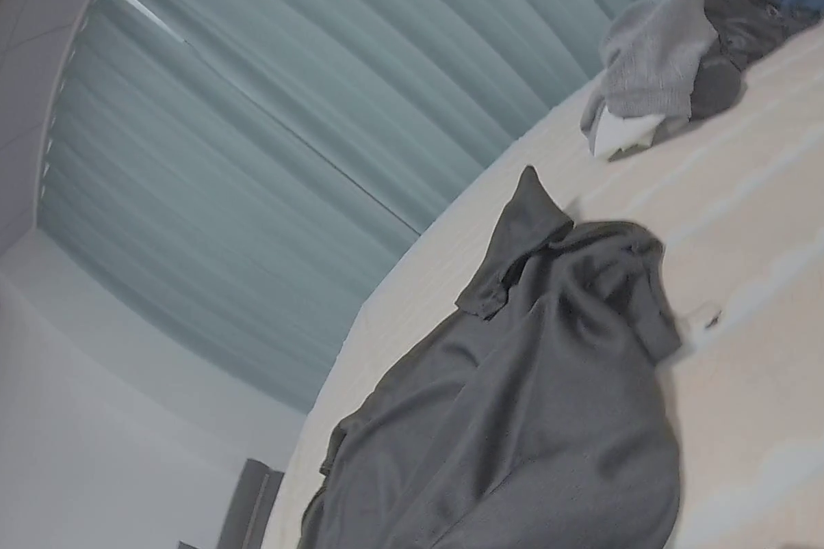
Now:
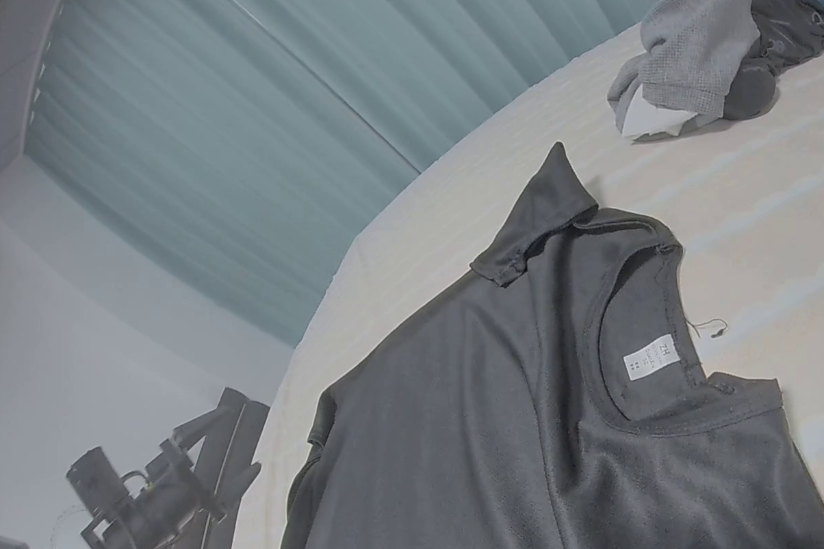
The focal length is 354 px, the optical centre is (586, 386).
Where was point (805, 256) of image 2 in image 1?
[800, 221]
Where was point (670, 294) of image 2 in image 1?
[655, 293]
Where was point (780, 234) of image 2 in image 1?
[768, 207]
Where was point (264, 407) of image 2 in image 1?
[280, 474]
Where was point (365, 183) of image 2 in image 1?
[368, 249]
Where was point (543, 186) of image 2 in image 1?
[516, 211]
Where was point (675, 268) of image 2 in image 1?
[656, 266]
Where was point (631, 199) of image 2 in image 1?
[608, 210]
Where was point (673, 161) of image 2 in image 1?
[647, 168]
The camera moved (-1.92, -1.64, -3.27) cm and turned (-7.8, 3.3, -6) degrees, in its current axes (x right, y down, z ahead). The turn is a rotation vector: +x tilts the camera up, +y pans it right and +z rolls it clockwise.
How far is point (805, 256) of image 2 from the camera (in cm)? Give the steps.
Same point in image 1: (800, 221)
Lens distortion: too large to triangulate
Estimated depth ≈ 18.0 cm
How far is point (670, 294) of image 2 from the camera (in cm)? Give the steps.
Same point in image 1: (655, 293)
Lens distortion: small
Without the rotation = (655, 293) rotated by (7.8, -3.3, 6) degrees = (649, 248)
Disparity in y = 248 - 294 = -46 px
Pixels from centre = 248 - 386 = -138 px
Depth = (focal length * move down - pixels from centre * move ahead) / disparity = (354 * (-1.64) - (-138) * (-3.27)) / (-46) = (-580.56 - 451.26) / (-46) = -1031.82 / (-46) = 22.4 cm
